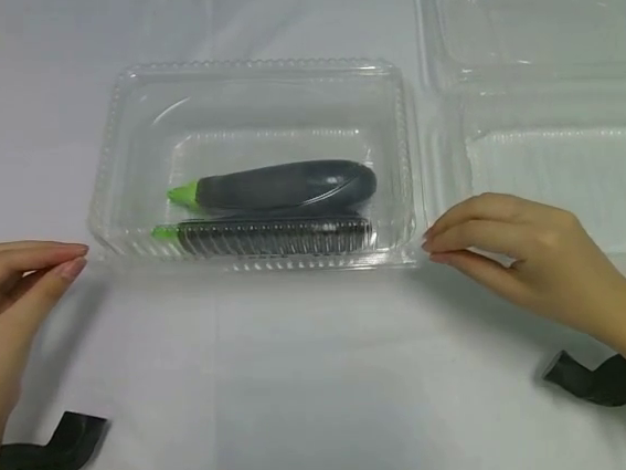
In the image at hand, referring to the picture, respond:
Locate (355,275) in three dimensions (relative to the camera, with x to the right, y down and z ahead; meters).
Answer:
(0.034, 0.034, 0.405)

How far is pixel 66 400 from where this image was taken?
385 millimetres

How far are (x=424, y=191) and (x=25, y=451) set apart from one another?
0.33 metres

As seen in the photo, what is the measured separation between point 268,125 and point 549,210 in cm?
25.6

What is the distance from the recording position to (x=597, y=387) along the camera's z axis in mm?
327

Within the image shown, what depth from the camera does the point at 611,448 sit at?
34.9 centimetres

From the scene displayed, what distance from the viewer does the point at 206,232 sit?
417 millimetres

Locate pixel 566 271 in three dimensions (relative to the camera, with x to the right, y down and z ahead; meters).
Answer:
(0.133, 0.021, 0.261)

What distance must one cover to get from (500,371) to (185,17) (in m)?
0.45

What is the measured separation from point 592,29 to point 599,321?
35.2cm

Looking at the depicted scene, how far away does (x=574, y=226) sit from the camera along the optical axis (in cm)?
27.5

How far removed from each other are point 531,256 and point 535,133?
214 mm

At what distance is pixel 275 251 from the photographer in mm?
411

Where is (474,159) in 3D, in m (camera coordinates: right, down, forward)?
(0.138, -0.072, 0.425)

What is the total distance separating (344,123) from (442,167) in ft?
0.31

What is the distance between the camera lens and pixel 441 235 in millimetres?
305

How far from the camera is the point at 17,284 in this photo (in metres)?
0.35

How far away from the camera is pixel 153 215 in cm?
41.7
